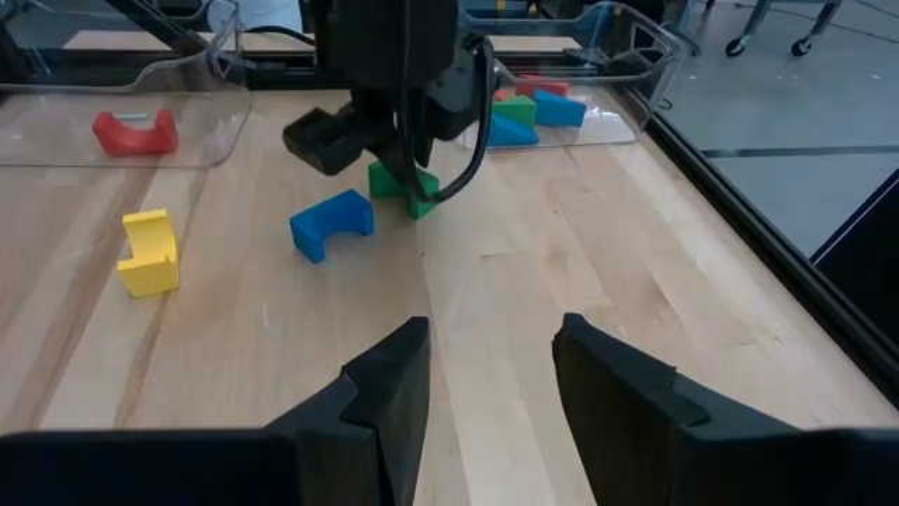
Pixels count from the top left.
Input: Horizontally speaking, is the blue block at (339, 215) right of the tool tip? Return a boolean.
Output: false
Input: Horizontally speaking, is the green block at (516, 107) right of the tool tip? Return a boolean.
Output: true
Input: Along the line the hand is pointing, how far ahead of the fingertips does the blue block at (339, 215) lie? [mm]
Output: Close to 264 millimetres.
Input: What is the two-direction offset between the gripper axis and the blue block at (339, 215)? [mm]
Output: You'd move 104 millimetres to the left and 46 millimetres down.
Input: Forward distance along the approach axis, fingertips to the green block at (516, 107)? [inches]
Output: 17 inches along the approach axis.
